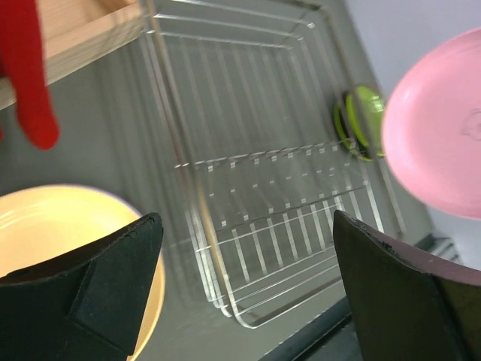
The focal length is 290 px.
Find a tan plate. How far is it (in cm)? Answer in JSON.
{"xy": [40, 216], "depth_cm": 29.2}
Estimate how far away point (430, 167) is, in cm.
34.0
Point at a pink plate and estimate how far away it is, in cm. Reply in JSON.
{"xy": [431, 123], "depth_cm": 33.1}
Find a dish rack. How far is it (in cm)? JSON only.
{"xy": [248, 80], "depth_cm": 50.4}
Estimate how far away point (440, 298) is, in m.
0.065
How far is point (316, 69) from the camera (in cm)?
60.9
